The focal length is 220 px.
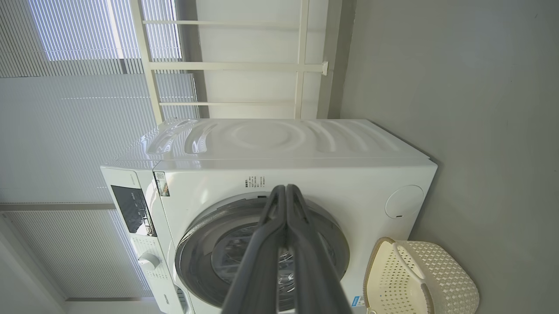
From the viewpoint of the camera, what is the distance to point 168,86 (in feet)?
3.563

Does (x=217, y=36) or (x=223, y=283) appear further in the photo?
(x=217, y=36)

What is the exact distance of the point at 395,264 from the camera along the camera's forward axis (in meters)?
0.587

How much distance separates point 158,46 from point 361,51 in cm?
96.7

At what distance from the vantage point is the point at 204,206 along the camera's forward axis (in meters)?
0.505

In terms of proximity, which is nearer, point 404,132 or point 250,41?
point 404,132

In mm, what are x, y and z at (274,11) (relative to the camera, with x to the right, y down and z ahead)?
(-21, -689, 991)

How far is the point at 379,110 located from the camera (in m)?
0.775

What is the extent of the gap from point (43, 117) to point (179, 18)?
1031 mm

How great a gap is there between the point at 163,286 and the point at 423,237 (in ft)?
2.447

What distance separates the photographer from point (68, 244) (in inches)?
61.60

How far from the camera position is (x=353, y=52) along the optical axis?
96.9 cm

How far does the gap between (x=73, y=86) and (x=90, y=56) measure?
0.209 metres

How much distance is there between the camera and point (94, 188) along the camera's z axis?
4.520ft

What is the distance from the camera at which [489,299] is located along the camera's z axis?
0.384 m

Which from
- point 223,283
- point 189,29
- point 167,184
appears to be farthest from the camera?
point 189,29

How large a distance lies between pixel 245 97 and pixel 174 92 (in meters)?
0.367

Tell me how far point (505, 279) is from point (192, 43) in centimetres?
132.6

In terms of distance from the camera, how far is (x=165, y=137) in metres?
0.625

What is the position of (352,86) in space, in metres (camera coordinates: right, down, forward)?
(0.331, -0.318, 0.961)

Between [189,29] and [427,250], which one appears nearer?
[427,250]

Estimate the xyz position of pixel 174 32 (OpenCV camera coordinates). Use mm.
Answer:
(-511, -601, 1008)

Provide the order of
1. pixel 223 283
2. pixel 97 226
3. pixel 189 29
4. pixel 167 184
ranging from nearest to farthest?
pixel 167 184
pixel 223 283
pixel 189 29
pixel 97 226
